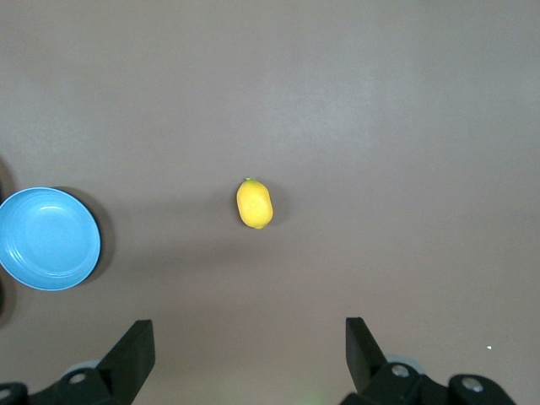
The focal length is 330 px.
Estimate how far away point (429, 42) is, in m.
0.570
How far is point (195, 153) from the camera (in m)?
0.599
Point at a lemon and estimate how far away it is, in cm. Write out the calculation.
Pixel: (255, 204)
Endpoints: (247, 178), (261, 228)
Size in pixels = √((261 - 247)² + (228 - 178)²) = 52 px
Real size ≈ 9.0 cm
Depth = focal length · real size / size in pixels = 330 · 9.0 / 52 = 57.1 cm
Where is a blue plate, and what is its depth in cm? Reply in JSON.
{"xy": [46, 239], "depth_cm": 61.1}
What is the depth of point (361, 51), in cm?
57.2
